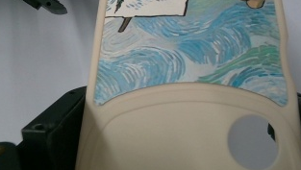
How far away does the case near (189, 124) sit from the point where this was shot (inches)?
2.6 in.

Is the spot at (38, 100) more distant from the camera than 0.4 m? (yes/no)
No.

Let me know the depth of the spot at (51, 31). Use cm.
24.9 cm.

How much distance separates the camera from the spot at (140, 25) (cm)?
7.8 cm.

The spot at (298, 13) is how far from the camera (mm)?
184 mm.

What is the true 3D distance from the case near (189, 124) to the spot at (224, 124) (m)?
0.011 m.

